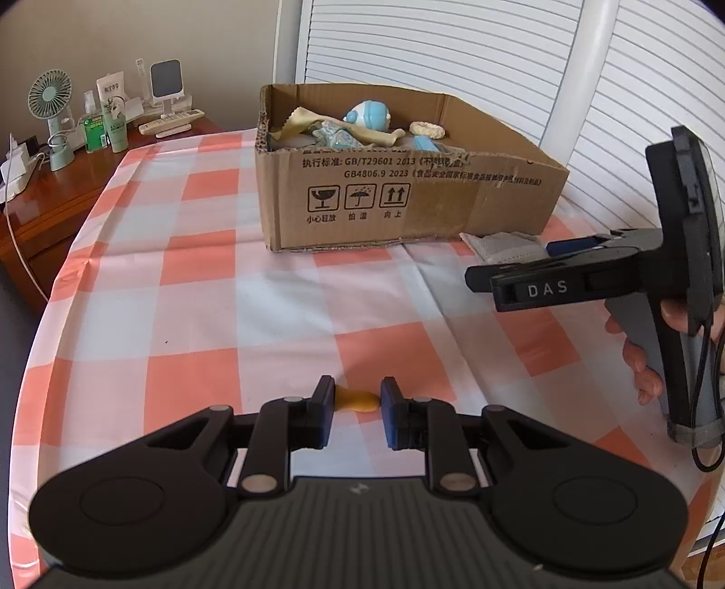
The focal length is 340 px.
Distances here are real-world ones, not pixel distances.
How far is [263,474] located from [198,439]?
0.021m

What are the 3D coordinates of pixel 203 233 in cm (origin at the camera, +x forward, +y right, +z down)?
(23.6, -11.9, -5.4)

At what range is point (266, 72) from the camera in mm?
774

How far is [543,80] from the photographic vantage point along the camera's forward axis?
0.373 m

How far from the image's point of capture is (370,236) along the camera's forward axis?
235mm

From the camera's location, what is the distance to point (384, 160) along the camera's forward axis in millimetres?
191

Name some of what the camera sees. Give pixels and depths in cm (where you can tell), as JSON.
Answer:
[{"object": "box", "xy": [408, 205], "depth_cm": 22.2}, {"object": "pouch", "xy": [502, 245], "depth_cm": 24.1}, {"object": "wooden side table", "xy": [41, 213]}, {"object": "orange-and-white checked cloth", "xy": [190, 280], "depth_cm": 20.2}, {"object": "small fan", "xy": [50, 96]}]

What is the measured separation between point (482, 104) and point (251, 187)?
1.419ft

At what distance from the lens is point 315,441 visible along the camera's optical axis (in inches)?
3.77

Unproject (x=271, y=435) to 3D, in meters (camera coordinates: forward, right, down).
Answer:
(0.076, -0.021, 0.032)

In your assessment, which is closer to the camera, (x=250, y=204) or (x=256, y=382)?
(x=256, y=382)

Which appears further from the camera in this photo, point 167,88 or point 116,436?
point 167,88

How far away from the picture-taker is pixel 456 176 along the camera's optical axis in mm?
212

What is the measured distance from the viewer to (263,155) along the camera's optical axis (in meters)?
0.169

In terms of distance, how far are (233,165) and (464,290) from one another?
259 mm

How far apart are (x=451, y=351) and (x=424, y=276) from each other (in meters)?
0.061

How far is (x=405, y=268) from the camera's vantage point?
0.231m

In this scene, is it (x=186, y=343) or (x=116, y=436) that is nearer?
(x=116, y=436)
